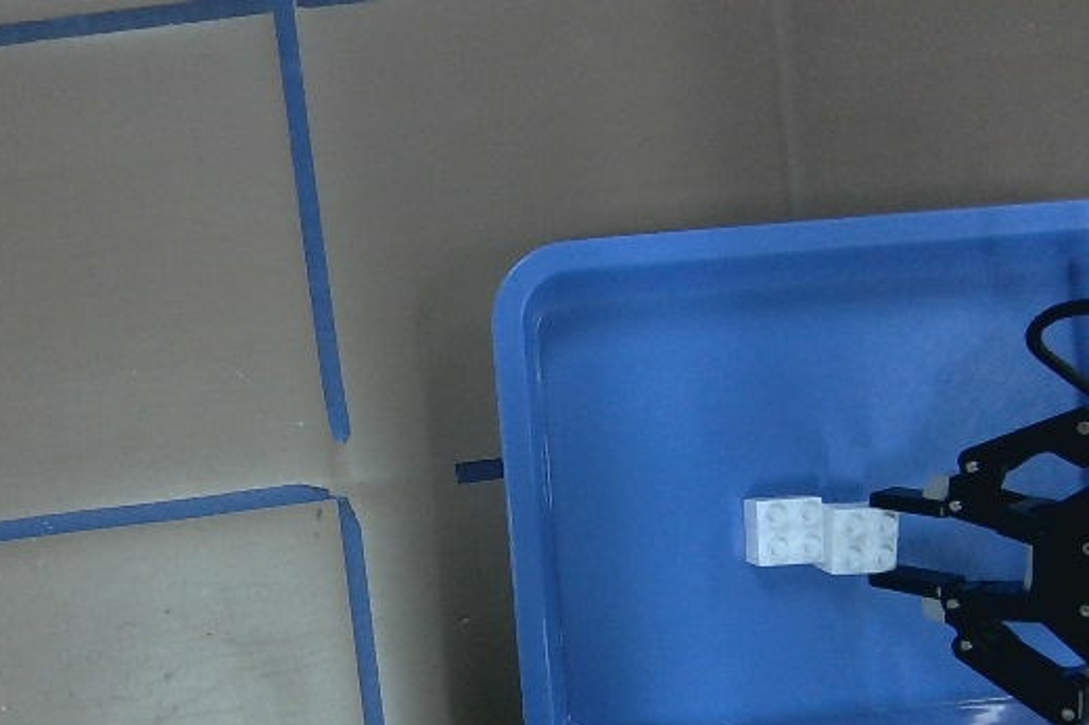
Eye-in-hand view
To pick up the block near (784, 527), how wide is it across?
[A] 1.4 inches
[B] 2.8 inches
A
